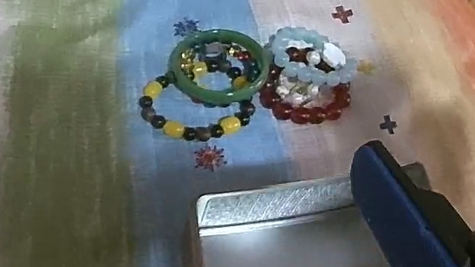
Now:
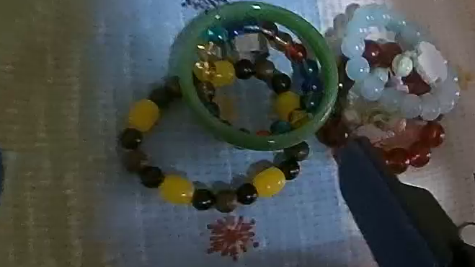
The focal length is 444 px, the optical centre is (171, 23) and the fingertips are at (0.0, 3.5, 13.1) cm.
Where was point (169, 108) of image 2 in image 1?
[168, 87]
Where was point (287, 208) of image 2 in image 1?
[244, 142]
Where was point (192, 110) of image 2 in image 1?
[181, 87]
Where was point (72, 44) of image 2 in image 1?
[110, 56]
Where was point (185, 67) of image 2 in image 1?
[176, 66]
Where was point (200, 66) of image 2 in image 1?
[185, 65]
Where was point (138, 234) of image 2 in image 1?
[151, 154]
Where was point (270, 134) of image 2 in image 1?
[228, 95]
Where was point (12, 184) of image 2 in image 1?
[75, 126]
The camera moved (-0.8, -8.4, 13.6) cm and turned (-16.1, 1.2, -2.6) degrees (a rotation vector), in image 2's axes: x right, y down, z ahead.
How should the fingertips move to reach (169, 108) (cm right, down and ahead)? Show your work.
Same point in image 1: (168, 87)
Lens distortion: small
Without the rotation = (168, 87) rotated by (16.1, -1.2, 2.6) degrees = (159, -39)
Parallax in y = -39 - 108 = -147 px
Pixels from centre = -39 - 23 = -62 px
Depth = (focal length * move down - pixels from centre * move ahead) / parallax = (444 * (-8.4) - (-62) * 13.6) / (-147) = (-3729.6 - (-843.2)) / (-147) = -2886.4 / (-147) = 19.6 cm
Right of the camera = (x - centre x) * depth / focal length = (169 - 171) * 19.6 / 444 = -0.1 cm
Down from the camera = (y - centre y) * depth / focal length = (108 - 23) * 19.6 / 444 = 3.8 cm
Offset = (right, down, depth) - fingertips = (-0.1, 3.8, 19.6) - (0.0, 3.5, 13.1) = (-0.1, 0.3, 6.5) cm
Would the fingertips close on that exact spot? no
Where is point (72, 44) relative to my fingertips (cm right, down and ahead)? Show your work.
Same point in image 1: (110, 56)
Lens distortion: small
Without the rotation = (110, 56) rotated by (16.1, -1.2, 2.6) degrees = (101, -73)
Parallax in y = -73 - 44 = -117 px
Pixels from centre = -73 - 23 = -96 px
Depth = (focal length * move down - pixels from centre * move ahead) / parallax = (444 * (-8.4) - (-96) * 13.6) / (-117) = (-3729.6 - (-1305.6)) / (-117) = -2424 / (-117) = 20.7 cm
Right of the camera = (x - centre x) * depth / focal length = (72 - 171) * 20.7 / 444 = -4.6 cm
Down from the camera = (y - centre y) * depth / focal length = (44 - 23) * 20.7 / 444 = 1.0 cm
Offset = (right, down, depth) - fingertips = (-4.6, 1.0, 20.7) - (0.0, 3.5, 13.1) = (-4.6, -2.5, 7.6) cm
Would the fingertips close on that exact spot? no
